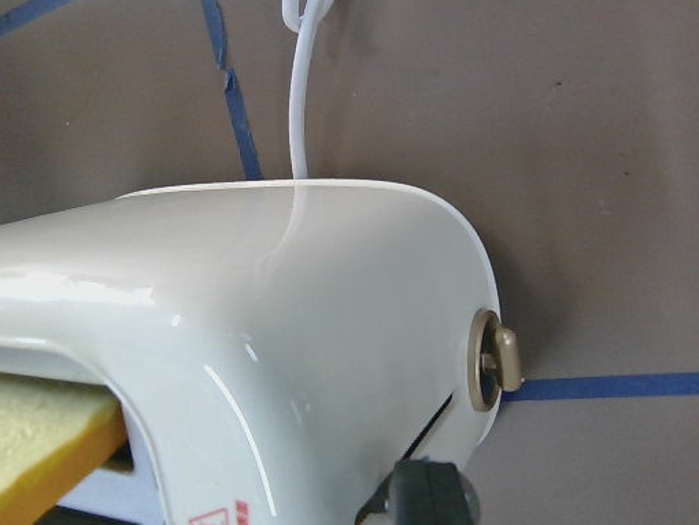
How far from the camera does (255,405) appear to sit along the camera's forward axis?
0.145 meters

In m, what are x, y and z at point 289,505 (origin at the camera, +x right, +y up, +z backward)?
(-0.014, -0.055, -0.145)

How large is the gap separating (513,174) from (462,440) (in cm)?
11.1

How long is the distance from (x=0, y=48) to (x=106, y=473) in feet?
0.995

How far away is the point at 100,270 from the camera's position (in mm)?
169

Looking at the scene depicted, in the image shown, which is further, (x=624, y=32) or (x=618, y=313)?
(x=618, y=313)

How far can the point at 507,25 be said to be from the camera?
0.812ft

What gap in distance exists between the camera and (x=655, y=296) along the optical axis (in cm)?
24.7

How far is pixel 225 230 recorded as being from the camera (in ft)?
0.673

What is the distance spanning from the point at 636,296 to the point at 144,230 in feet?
0.622

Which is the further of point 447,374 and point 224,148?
point 224,148

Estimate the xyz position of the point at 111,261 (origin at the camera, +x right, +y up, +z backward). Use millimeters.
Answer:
(-64, 0, -175)

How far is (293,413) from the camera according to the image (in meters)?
0.148

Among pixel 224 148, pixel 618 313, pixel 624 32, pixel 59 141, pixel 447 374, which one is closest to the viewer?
pixel 447 374

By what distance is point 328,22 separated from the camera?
0.281m

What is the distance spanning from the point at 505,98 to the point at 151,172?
0.642ft

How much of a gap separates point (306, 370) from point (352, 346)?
1.9 centimetres

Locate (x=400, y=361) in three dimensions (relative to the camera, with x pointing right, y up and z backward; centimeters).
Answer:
(1.5, -2.9, -18.4)

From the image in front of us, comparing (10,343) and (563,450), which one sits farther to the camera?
(563,450)

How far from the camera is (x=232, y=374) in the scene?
5.72 inches

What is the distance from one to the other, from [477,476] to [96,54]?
0.295m

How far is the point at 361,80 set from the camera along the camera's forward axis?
28.1 cm

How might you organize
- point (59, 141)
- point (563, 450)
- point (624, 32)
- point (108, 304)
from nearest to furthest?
1. point (108, 304)
2. point (624, 32)
3. point (563, 450)
4. point (59, 141)
